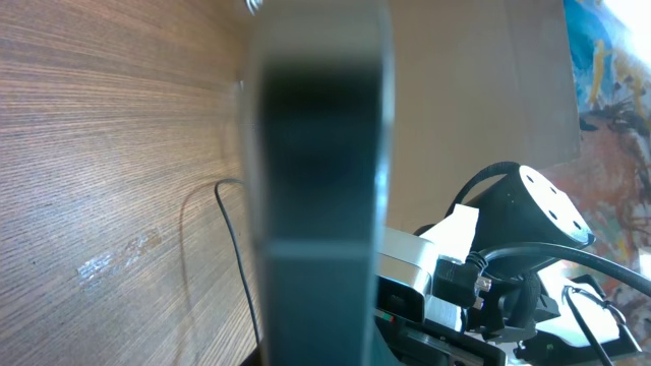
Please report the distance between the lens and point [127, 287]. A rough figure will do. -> Somewhere near 10 in.
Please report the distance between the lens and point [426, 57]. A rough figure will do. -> Somewhere near 35 in.
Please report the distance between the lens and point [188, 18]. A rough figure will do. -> Somewhere near 18 in.
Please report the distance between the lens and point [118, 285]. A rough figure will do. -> Somewhere near 10 in.
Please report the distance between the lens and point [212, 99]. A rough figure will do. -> Somewhere near 19 in.
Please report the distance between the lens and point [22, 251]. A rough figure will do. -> Somewhere near 7 in.
